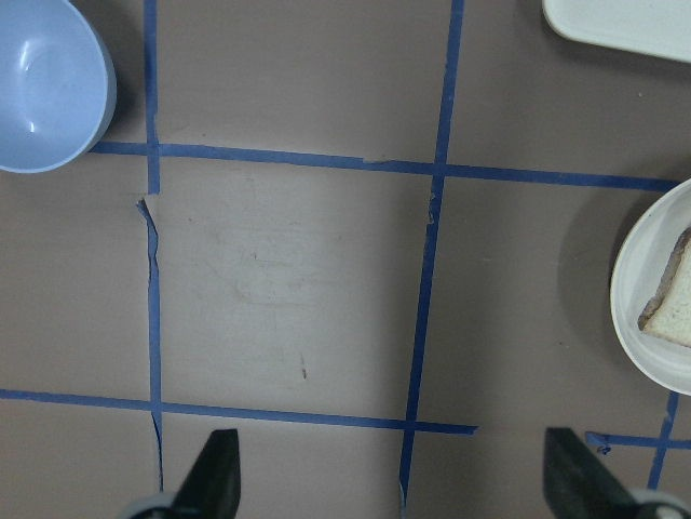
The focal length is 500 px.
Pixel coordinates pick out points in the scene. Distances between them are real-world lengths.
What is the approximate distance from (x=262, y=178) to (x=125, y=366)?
0.217 meters

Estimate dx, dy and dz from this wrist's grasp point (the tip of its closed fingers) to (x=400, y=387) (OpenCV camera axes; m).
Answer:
(0.035, 0.059, 0.304)

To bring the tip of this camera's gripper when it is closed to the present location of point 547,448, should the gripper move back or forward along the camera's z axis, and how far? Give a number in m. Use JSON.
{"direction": "back", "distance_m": 0.018}

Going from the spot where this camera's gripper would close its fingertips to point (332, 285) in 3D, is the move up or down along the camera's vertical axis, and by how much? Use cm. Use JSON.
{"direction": "up", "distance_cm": 3.6}

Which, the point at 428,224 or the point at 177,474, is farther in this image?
the point at 177,474

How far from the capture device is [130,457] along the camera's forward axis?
485 mm

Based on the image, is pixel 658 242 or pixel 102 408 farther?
pixel 102 408

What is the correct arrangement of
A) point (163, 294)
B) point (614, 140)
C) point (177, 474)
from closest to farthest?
point (614, 140)
point (163, 294)
point (177, 474)

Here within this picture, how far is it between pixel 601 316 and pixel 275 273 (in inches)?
11.49

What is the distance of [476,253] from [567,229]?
7.9 centimetres

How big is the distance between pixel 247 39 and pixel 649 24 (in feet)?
1.034

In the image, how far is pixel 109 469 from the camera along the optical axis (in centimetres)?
48.8

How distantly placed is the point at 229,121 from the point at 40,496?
41.6 cm

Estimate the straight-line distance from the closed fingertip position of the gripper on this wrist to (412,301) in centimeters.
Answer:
28.9

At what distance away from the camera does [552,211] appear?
42.5cm

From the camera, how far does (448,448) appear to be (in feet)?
1.565

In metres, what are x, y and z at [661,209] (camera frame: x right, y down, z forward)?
(0.254, -0.042, 0.406)

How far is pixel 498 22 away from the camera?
39.2 centimetres

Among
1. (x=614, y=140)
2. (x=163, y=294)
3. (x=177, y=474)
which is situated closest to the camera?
(x=614, y=140)

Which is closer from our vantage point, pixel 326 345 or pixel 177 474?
pixel 326 345

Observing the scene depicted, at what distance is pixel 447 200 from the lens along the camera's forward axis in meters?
0.424

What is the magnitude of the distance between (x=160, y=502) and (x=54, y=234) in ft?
0.901

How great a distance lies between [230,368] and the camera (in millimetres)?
462

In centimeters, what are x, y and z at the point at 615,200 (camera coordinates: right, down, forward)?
(22.6, -5.1, 42.2)

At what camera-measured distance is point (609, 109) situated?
0.406 meters

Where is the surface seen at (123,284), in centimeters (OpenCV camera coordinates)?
(-20.0, 2.1, 44.5)

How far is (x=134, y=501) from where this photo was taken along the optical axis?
49.6 centimetres
